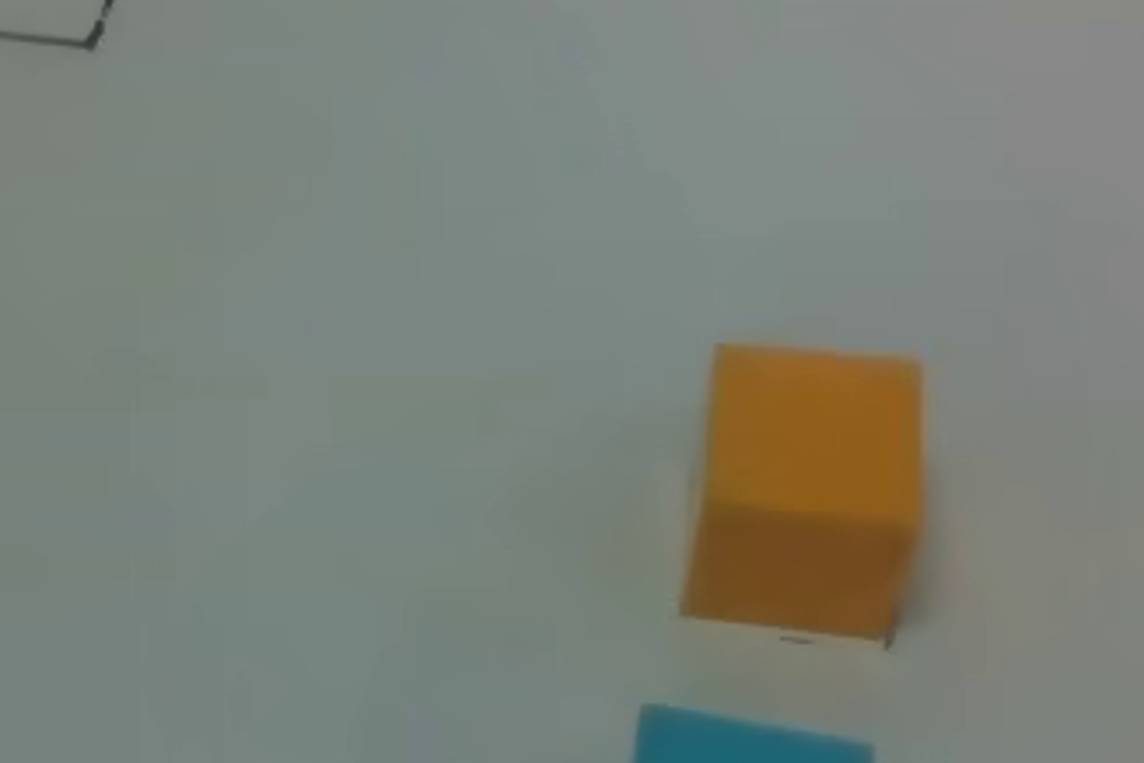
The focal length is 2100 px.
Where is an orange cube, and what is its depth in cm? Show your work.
Pixel: (809, 512)
Opposite edges: (793, 629), (828, 354)
Size in pixels = √((828 − 793)² + (629 − 354)²) = 277 px
True size ≈ 5.4 cm
Depth = focal length × true size / size in pixels = 2100 × 5.4 / 277 = 40.9 cm
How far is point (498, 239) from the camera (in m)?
0.48
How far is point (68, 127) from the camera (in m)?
0.51
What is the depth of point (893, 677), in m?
0.42
